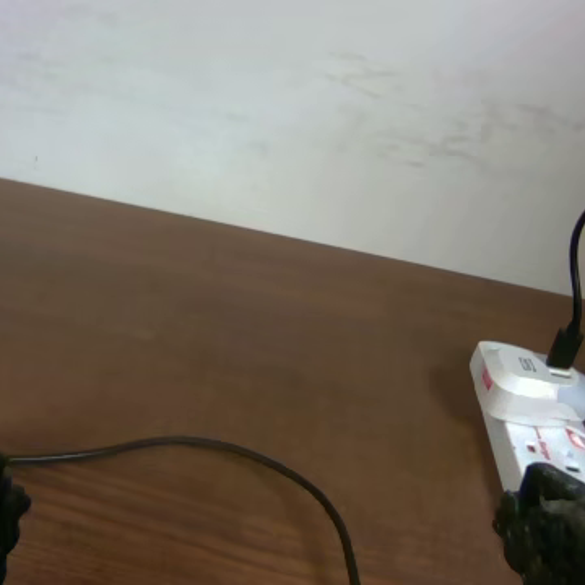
(1) how much distance between gripper fingers and the white adapter
Give it in centimeters.
Solution: About 30 cm
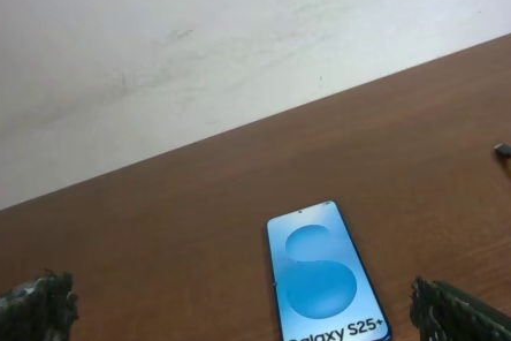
(2) how much distance between gripper fingers and the phone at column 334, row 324
Give it in centimeters.
Solution: About 20 cm
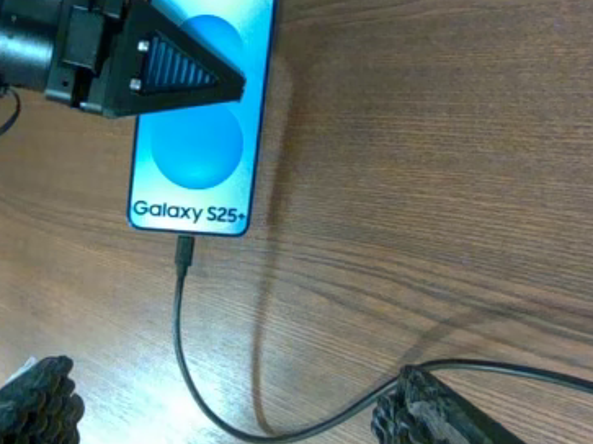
(3) how much distance between gripper fingers and the phone
Give it in centimeters.
Solution: About 24 cm
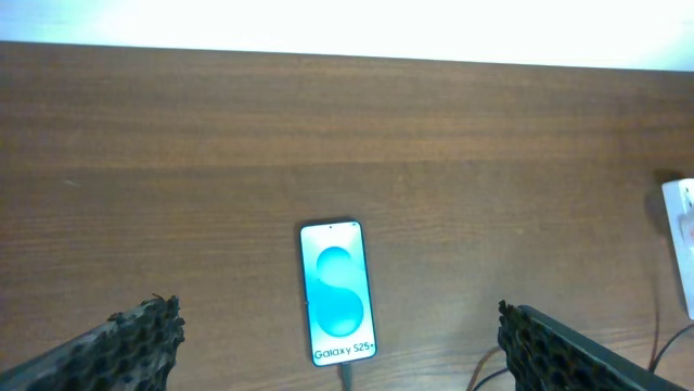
(4) how much distance between gripper fingers and the phone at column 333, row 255
Give it in centimeters.
Solution: About 32 cm
